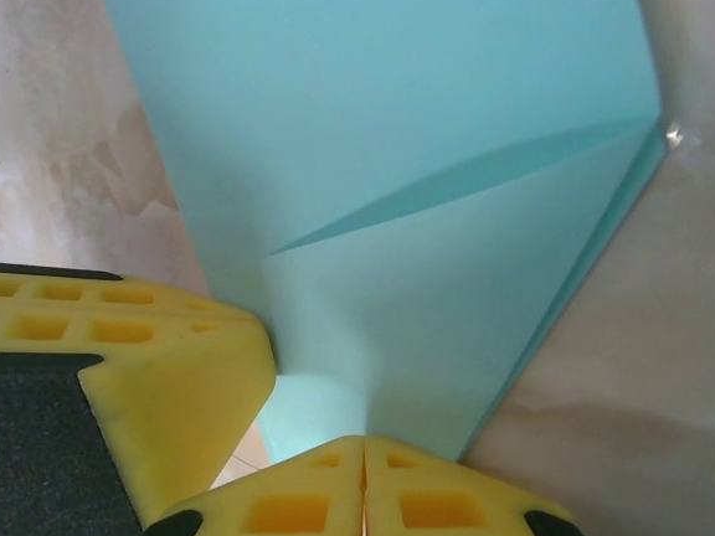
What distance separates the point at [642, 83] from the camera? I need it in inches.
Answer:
Approx. 2.0 inches
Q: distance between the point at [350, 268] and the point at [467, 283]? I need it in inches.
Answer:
Approx. 0.9 inches
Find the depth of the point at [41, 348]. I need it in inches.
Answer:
Approx. 2.9 inches
